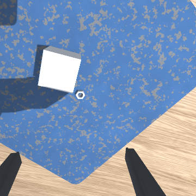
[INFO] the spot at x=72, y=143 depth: 30.0 cm.
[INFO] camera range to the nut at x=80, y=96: 26.0 cm.
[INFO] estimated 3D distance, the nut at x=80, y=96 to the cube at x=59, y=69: 7.5 cm.
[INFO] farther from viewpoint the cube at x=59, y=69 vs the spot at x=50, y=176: The spot at x=50, y=176.
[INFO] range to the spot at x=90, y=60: 24.0 cm.
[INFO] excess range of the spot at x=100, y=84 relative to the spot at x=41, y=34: 3.9 cm.
